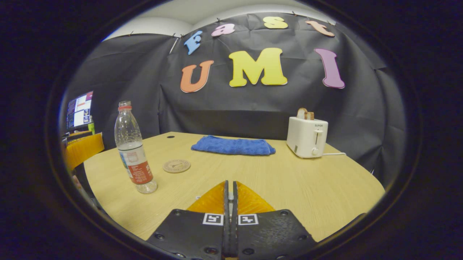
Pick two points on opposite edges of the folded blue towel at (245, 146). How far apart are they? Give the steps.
Physical size ≈ 35.2 cm
Endpoints: (196, 143), (275, 149)
Size in the image = sqrt((275 - 196)^2 + (149 - 143)^2) = 79 px
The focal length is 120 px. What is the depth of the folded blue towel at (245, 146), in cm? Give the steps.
Depth = focal length * physical size / size in the image = 120 * 35.2 / 79 = 53.5 cm
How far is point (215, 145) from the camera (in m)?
0.489
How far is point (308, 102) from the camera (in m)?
0.491
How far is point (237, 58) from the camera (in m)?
0.613
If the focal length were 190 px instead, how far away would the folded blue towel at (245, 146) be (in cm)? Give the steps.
Depth = focal length * physical size / size in the image = 190 * 35.2 / 79 = 84.7 cm
